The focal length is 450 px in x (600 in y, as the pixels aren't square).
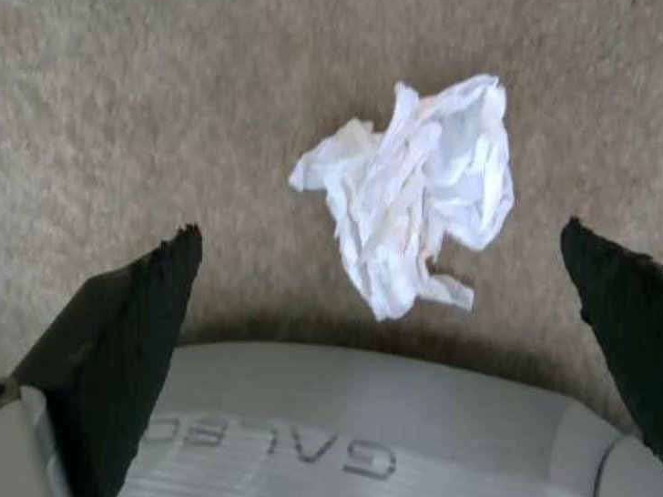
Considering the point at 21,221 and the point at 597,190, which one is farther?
the point at 21,221

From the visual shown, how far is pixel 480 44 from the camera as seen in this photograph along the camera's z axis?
0.556ft

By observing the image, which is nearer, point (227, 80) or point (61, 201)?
point (227, 80)

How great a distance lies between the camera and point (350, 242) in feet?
0.67

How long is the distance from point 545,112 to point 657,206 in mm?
58

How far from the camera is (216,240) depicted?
0.25 meters

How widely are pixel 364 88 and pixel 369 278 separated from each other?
0.214ft

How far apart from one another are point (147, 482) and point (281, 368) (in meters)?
0.07

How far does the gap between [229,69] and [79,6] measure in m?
0.07

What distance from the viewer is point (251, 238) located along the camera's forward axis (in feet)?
0.81

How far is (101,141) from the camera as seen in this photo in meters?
0.24

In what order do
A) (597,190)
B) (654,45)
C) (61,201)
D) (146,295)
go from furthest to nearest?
1. (61,201)
2. (597,190)
3. (654,45)
4. (146,295)

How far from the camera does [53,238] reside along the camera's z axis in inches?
11.29

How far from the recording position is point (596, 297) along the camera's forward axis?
102 millimetres

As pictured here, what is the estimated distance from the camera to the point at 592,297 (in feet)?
0.34

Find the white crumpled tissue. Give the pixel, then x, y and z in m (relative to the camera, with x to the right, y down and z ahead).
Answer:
(412, 189), at (0.034, -0.018, 0.185)

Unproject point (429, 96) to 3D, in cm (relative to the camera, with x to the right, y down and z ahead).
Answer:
(4.1, -4.8, 18.4)

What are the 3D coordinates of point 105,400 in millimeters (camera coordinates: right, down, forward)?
(-41, 21, 82)
